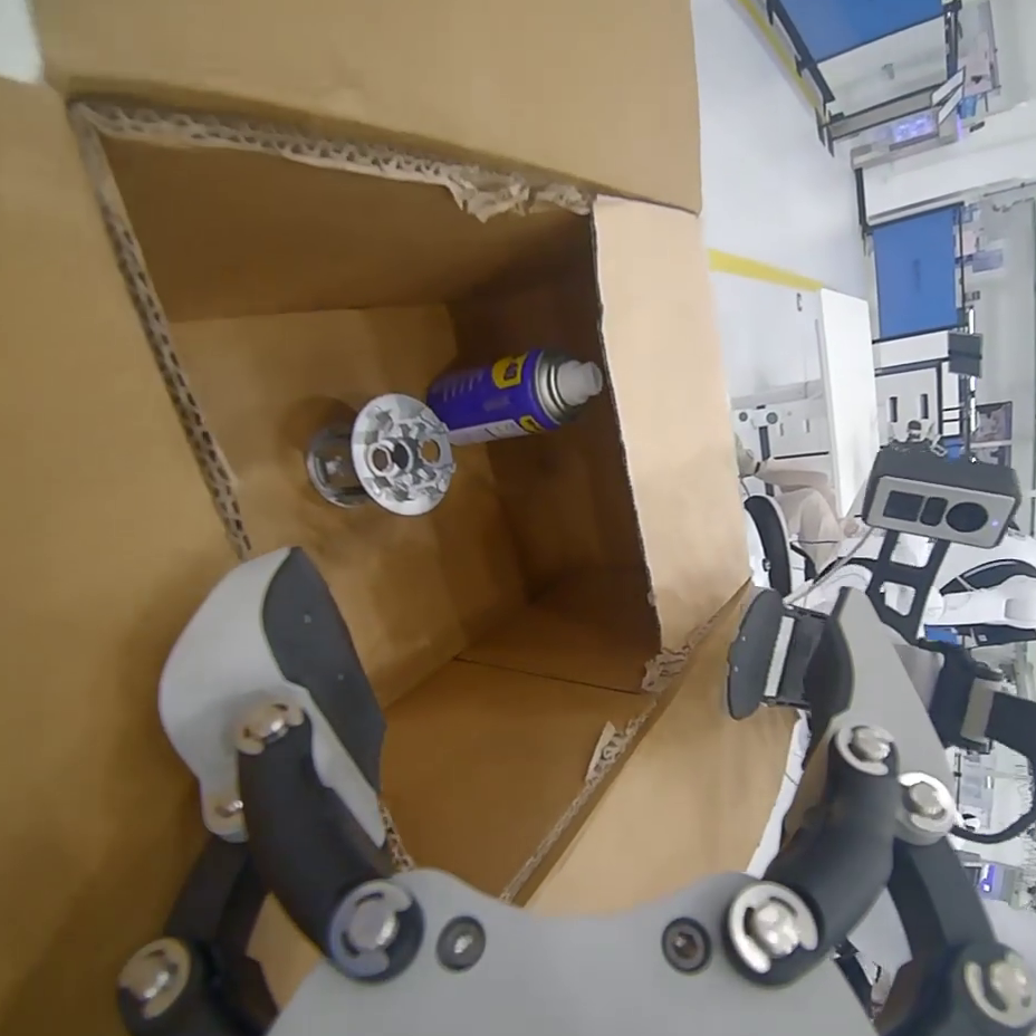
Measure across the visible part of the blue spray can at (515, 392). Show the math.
Physical size ≈ 4.2 cm
Edges: (506, 357), (526, 434)
Apparent size = √((526 − 506)² + (434 − 357)²) = 80 px
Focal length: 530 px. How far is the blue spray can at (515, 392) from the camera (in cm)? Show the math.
Distance from the camera = focal length × physical size / apparent size = 530 × 4.2 / 80 = 27.8 cm
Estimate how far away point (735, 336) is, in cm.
265.4
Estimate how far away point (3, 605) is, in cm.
8.2
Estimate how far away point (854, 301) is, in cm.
166.6
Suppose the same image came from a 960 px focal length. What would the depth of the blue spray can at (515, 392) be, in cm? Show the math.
Distance from the camera = focal length × physical size / apparent size = 960 × 4.2 / 80 = 50.4 cm
